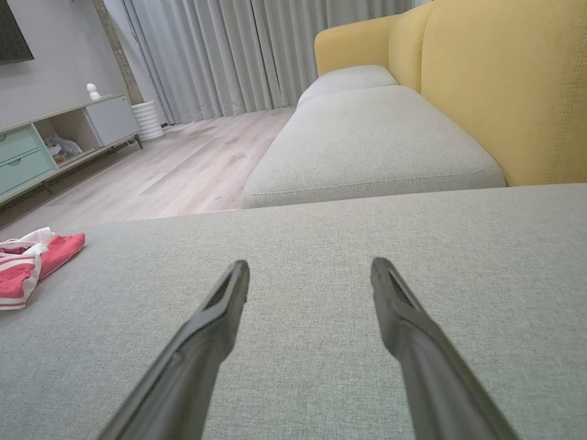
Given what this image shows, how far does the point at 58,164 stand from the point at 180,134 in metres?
1.32

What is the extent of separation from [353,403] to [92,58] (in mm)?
3728

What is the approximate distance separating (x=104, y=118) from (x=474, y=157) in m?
2.86

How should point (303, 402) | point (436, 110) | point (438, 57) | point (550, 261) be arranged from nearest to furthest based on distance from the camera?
point (303, 402)
point (550, 261)
point (436, 110)
point (438, 57)

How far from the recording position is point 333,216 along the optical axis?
41.4 centimetres

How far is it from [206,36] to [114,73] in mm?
1047

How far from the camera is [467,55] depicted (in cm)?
82.3

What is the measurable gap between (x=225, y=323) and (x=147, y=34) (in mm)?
4360

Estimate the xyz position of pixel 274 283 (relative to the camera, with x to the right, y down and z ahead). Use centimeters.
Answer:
(-1.9, 6.4, 30.2)

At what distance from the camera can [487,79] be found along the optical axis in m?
0.69

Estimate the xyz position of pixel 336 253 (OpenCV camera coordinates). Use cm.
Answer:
(4.7, 3.7, 32.5)

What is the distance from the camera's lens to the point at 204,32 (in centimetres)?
346.2

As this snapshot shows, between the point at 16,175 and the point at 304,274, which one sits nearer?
the point at 304,274

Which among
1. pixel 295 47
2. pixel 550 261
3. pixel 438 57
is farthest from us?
pixel 295 47

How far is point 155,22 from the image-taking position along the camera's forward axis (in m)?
3.48

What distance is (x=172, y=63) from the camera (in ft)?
12.04

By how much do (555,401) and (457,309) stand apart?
84 mm

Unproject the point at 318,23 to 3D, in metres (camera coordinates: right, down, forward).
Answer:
(0.265, -2.033, 3.264)

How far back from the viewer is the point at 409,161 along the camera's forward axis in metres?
0.61

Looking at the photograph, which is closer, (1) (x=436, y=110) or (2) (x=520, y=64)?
(2) (x=520, y=64)

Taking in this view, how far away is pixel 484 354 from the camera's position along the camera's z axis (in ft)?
0.66

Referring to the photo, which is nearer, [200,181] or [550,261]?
[550,261]

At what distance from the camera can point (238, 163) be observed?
2.03 m
